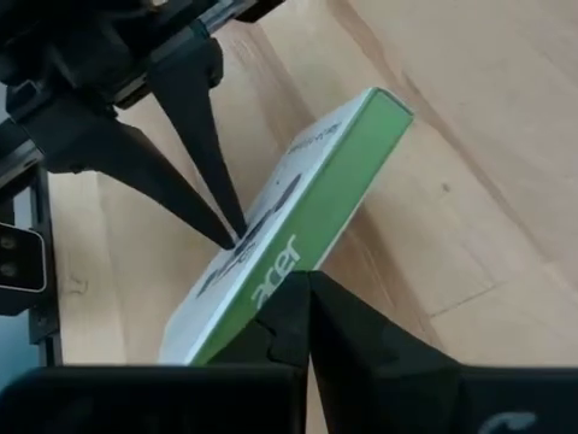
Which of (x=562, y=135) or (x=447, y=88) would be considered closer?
(x=562, y=135)

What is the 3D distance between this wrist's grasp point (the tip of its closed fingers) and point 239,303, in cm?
1.9

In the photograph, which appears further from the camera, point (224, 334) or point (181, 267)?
point (181, 267)

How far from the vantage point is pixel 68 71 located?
134 millimetres

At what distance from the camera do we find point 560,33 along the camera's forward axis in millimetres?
168

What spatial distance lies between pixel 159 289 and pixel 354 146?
13.9 cm

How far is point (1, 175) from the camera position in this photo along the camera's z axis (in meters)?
0.148

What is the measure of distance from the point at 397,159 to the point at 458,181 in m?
0.027

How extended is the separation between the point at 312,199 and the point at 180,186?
7.2 centimetres

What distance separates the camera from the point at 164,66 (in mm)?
148

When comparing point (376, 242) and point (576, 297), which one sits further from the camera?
point (376, 242)

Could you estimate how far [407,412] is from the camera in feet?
0.153

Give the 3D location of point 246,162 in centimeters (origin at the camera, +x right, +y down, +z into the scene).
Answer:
(-2.3, -2.9, 20.8)

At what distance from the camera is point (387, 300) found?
15.8 cm

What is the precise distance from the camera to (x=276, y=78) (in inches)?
8.64

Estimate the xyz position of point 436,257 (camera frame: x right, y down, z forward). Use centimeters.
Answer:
(5.8, 1.6, 15.7)

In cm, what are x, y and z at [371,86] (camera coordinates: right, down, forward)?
(4.0, -6.4, 19.4)

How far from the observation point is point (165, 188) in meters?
0.159

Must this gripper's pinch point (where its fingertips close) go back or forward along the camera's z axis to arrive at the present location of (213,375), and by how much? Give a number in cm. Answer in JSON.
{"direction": "back", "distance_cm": 7.5}

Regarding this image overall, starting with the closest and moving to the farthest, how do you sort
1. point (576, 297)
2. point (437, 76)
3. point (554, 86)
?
point (576, 297) → point (554, 86) → point (437, 76)

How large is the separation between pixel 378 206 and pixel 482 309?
56 millimetres

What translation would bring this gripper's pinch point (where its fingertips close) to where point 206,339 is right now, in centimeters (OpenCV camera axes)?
(-2.8, 1.6, 0.3)

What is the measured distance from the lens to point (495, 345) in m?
0.140

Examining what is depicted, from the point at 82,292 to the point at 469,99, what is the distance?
0.225 metres

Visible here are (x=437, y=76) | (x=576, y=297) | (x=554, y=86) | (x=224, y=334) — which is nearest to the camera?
(x=224, y=334)

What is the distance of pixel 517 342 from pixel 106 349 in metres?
0.188

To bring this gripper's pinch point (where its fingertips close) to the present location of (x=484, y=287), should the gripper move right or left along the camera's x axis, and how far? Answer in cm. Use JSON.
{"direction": "right", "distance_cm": 6.8}
